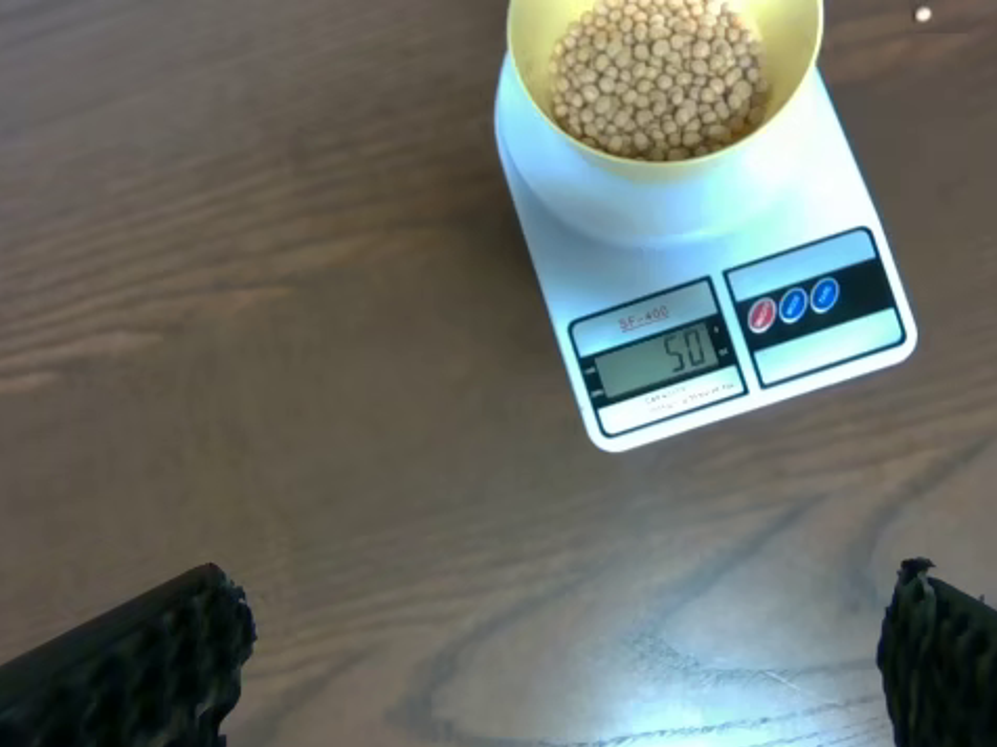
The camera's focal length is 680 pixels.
The distance separating the scale at pixel (721, 281) from the fingertips is 0.232 m.
Expressed in the hand's own frame, the displacement to the pale yellow bowl at pixel (786, 53) is 0.087 m to the right, 0.070 m up and 0.233 m forward.
